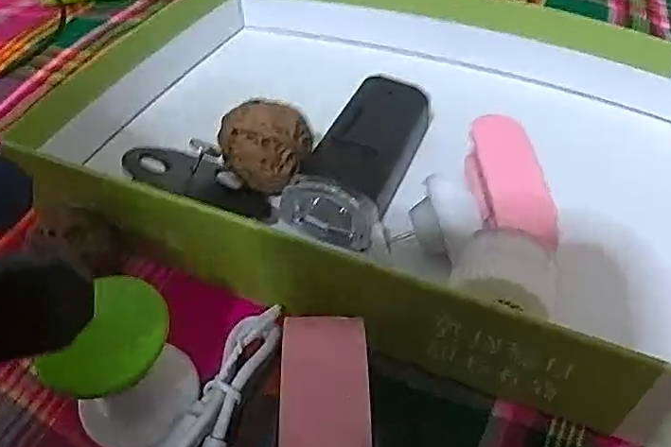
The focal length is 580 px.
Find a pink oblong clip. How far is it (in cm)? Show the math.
Position in the image: (326, 417)
Edge pixels: (278, 433), (372, 433)
Apparent span = 372 - 278 = 94 px
Real span ≈ 1.8 cm
Distance from the camera = focal length · real span / apparent span = 580 · 1.8 / 94 = 11.1 cm
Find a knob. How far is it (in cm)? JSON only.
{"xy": [117, 336], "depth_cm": 12.3}
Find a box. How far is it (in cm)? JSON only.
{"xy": [510, 332], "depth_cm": 11.6}
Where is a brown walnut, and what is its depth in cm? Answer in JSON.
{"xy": [79, 237], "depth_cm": 15.9}
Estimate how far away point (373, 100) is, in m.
0.189
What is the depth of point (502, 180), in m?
0.155
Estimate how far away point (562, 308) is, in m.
0.151
